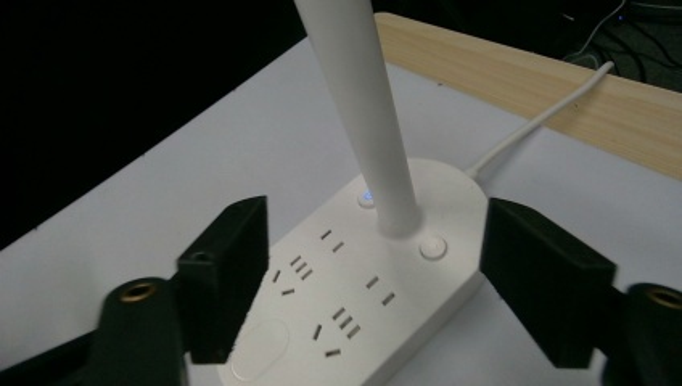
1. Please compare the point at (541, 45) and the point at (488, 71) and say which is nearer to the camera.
The point at (488, 71).
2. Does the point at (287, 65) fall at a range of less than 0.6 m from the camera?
Yes.
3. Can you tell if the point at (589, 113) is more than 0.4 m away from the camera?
No.
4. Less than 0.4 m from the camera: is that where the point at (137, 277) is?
Yes.
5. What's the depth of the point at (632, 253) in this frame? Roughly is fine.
About 0.19 m.
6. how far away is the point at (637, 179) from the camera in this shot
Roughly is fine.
About 0.21 m.
